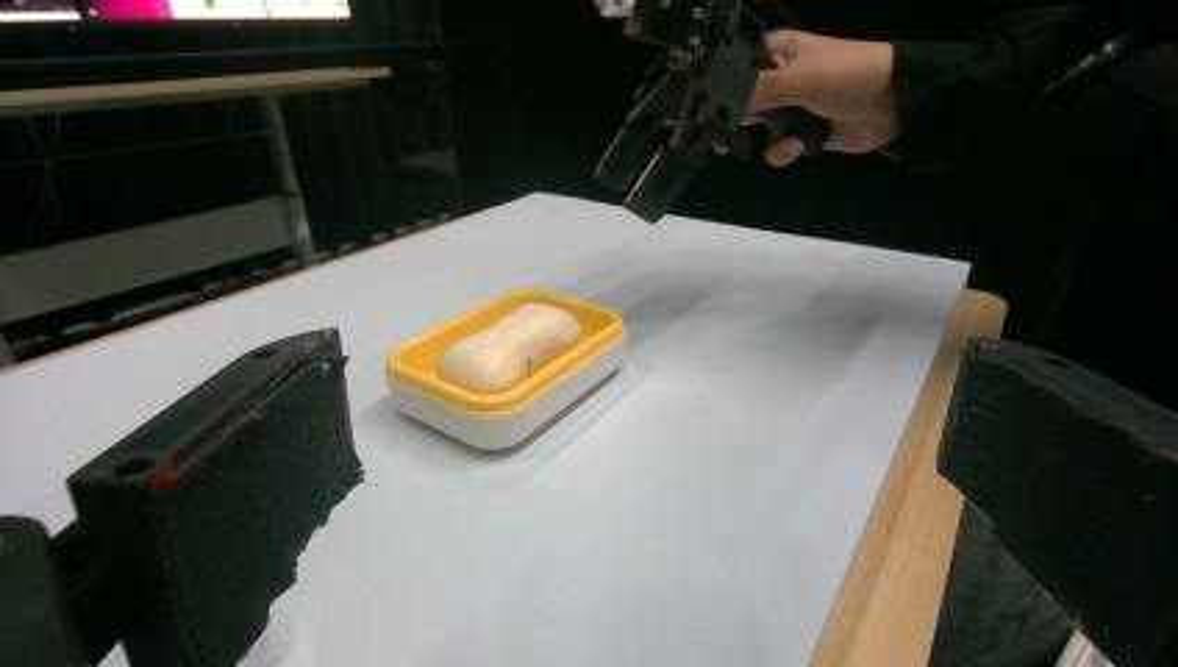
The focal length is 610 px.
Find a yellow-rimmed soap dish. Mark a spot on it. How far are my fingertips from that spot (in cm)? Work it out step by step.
Where the fingertips would meet: at (640, 373), depth: about 11.4 cm
Yellow-rimmed soap dish: at (493, 421), depth: about 29.8 cm
Ahead = object depth - fingertip depth = 29.8 - 11.4 = 18.4 cm
Right of the fingertips: about -5.7 cm
Down from the fingertips: about 3.5 cm
Straight-line distance = sqrt(ahead^2 + right^2 + down^2) = sqrt(18.4^2 + (-5.7)^2 + 3.5^2) = 19.6 cm
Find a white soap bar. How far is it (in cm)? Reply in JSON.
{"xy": [487, 362], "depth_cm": 32.0}
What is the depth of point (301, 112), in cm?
217.6
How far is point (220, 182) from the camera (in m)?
2.00
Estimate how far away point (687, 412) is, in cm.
34.5
